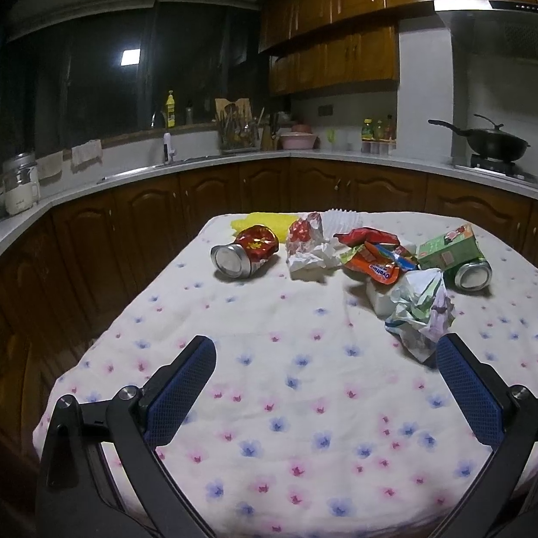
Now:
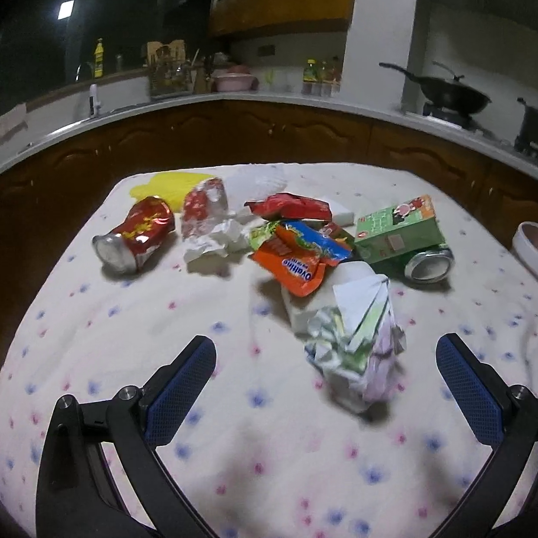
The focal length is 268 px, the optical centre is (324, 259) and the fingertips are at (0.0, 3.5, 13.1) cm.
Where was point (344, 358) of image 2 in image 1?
[414, 312]
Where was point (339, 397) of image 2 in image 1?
[410, 348]
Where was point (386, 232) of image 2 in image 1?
[440, 250]
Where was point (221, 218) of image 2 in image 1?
[319, 242]
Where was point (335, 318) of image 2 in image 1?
[408, 288]
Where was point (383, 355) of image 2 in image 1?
[440, 309]
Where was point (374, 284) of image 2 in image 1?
[433, 272]
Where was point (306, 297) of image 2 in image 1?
[387, 286]
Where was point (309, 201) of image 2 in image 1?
[383, 232]
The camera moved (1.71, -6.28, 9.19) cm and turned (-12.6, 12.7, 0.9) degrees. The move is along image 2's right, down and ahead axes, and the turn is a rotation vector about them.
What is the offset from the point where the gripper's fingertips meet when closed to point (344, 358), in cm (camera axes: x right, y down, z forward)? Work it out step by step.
Same point in image 1: (414, 312)
Lens distortion: small
Without the rotation = (414, 312) rotated by (12.6, -12.7, -0.9) degrees = (351, 250)
Parallax in y = 250 - 358 = -108 px
Pixels from centre = 250 - 259 = -9 px
Depth = (focal length * move down - pixels from centre * move ahead) / parallax = (268 * (-6.28) - (-9) * 9.19) / (-108) = (-1683.04 - (-82.71)) / (-108) = -1600.33 / (-108) = 14.8 cm
Right of the camera ~ 1.2 cm
Down from the camera ~ 5.8 cm
From the fingertips = (right, down, depth) - fingertips = (1.2, 5.8, 14.8) - (0.0, 3.5, 13.1) = (1.2, 2.3, 1.7) cm
Is that point where the fingertips would close? no
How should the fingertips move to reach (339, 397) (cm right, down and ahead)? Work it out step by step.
Same point in image 1: (410, 348)
Lens distortion: noticeable, but triangulation still works here
Without the rotation = (410, 348) rotated by (12.6, -12.7, -0.9) degrees = (346, 283)
Parallax in y = 283 - 397 = -114 px
Pixels from centre = 283 - 259 = 24 px
Depth = (focal length * move down - pixels from centre * move ahead) / parallax = (268 * (-6.28) - 24 * 9.19) / (-114) = (-1683.04 - 220.56) / (-114) = -1903.6 / (-114) = 16.7 cm
Right of the camera ~ 1.0 cm
Down from the camera ~ 9.5 cm
From the fingertips = (right, down, depth) - fingertips = (1.0, 9.5, 16.7) - (0.0, 3.5, 13.1) = (1.0, 6.0, 3.6) cm
Is that point where the fingertips would close? no
